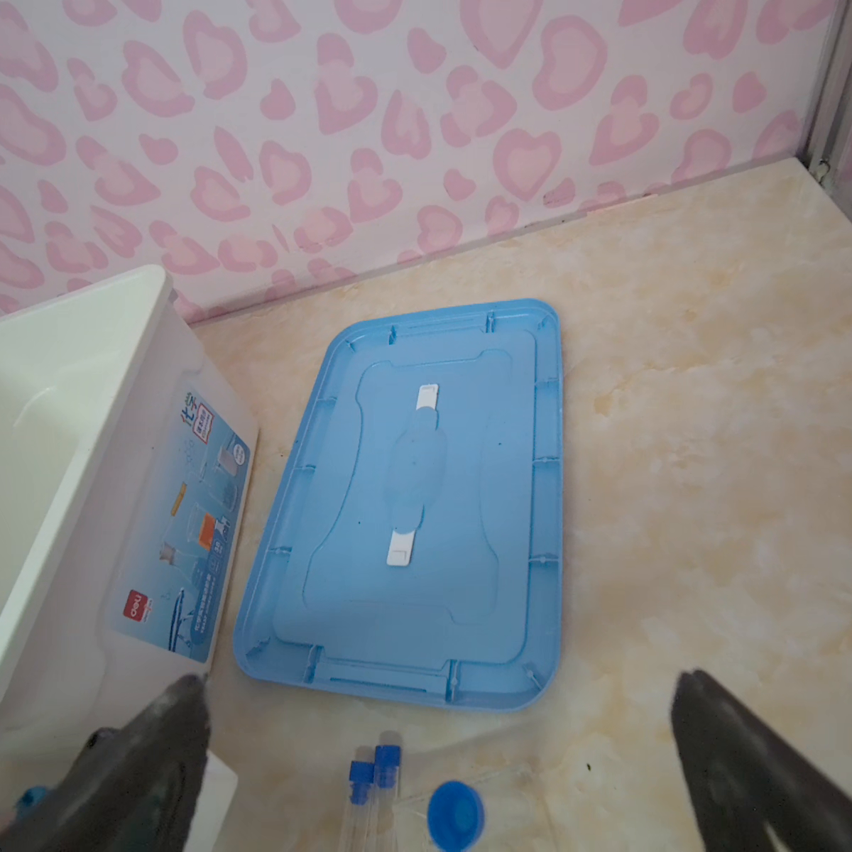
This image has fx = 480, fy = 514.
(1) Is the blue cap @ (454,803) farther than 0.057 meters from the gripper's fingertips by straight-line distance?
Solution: yes
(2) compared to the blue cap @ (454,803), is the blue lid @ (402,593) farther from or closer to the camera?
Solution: farther
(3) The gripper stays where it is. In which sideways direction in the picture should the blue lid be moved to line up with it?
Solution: right
